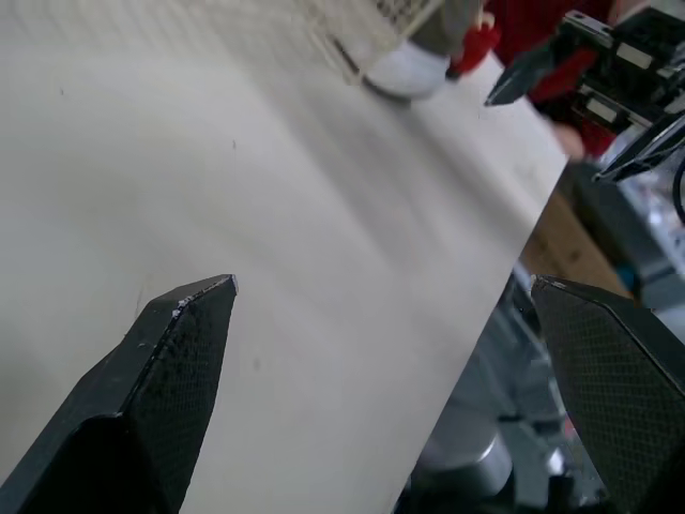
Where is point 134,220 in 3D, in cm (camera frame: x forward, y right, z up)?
(14.1, -7.1, 1.3)

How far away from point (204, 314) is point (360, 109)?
0.772ft

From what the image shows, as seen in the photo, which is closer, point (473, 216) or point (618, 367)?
point (618, 367)

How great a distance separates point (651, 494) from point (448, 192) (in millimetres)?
269

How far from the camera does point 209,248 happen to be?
0.155 m

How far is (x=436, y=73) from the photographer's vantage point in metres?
0.323

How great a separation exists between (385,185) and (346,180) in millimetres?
34

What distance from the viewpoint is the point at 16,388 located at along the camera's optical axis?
100 mm

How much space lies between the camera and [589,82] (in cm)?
26.3

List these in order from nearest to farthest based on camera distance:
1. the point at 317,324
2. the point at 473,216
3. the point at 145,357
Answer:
the point at 145,357 < the point at 317,324 < the point at 473,216

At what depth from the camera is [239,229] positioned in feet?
0.553

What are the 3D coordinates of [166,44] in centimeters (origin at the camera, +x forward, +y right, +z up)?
(19.3, -8.4, 9.9)

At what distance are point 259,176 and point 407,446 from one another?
133 mm

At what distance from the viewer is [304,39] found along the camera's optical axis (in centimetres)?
27.9

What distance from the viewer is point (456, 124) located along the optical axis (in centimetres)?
39.6

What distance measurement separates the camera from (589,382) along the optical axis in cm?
7.7

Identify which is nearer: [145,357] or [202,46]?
[145,357]

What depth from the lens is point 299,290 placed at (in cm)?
17.5

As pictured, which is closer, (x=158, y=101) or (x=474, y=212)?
(x=158, y=101)

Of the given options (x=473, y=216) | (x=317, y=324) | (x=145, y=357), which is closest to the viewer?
(x=145, y=357)

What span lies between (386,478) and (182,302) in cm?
12.3

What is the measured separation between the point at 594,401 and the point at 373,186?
0.189 meters

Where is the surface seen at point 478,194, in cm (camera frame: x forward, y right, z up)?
(35.5, 11.0, 5.4)
